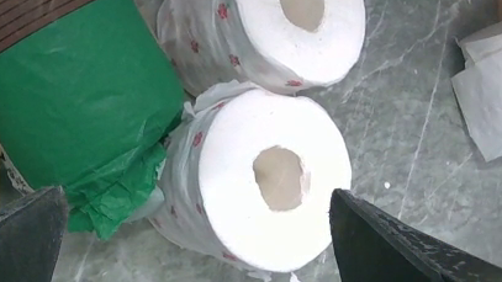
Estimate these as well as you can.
The lateral correction needed for the white roll near (269, 14) is to the right.
Projected onto the approach axis, the distance from the fingertips to the white roll near (269, 14) comes to 164 mm.
